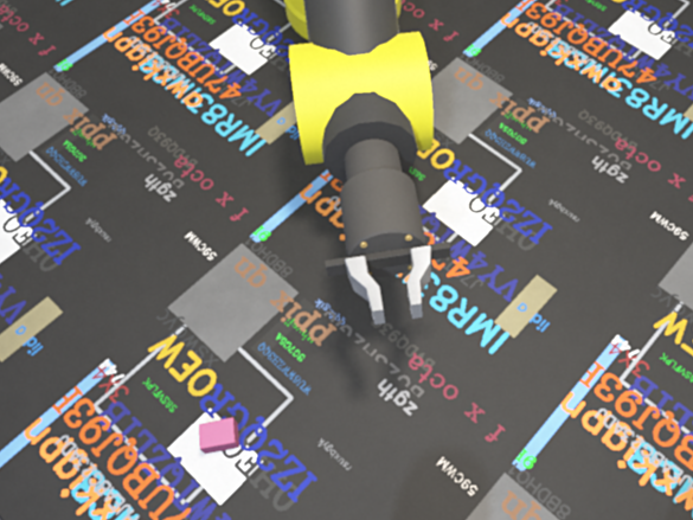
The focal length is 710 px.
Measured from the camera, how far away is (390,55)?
1.982 ft

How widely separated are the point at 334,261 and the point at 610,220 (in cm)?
32.5

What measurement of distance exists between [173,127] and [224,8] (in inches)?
7.25

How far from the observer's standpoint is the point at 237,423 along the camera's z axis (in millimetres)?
639

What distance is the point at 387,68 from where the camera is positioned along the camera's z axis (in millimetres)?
599

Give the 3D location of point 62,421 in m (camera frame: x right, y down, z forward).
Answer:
(-0.250, 0.142, 0.652)

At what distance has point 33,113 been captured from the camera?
822 mm

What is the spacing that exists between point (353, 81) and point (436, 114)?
211mm

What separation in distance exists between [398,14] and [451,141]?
19.3 cm

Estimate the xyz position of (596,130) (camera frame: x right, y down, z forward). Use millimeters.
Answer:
(274, -142, 762)

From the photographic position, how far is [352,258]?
537 millimetres

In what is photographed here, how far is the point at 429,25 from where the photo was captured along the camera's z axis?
33.48 inches

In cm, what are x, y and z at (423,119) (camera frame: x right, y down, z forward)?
(6.6, -12.1, 60.7)

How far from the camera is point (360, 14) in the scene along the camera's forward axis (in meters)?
0.602

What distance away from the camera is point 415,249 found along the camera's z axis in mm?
535

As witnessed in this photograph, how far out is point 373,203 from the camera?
0.542m
